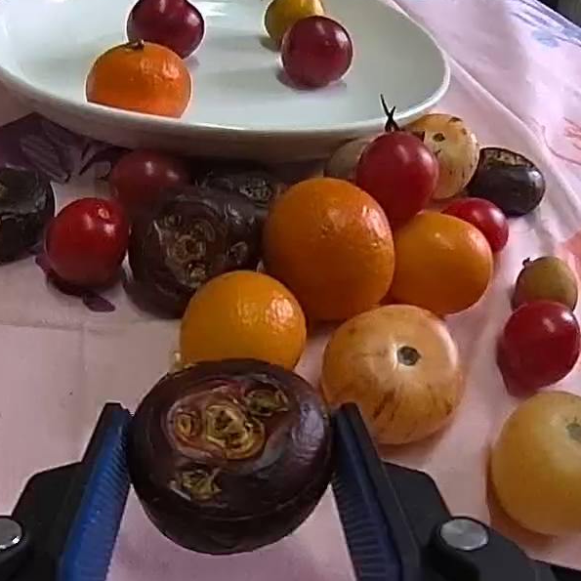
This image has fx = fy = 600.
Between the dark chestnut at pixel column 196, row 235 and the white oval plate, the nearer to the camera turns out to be the dark chestnut.
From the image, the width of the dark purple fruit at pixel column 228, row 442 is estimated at 1.4 inches.
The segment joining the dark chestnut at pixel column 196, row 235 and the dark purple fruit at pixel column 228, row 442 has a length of 3.9 inches.
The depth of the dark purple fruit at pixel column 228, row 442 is 4.1 inches.
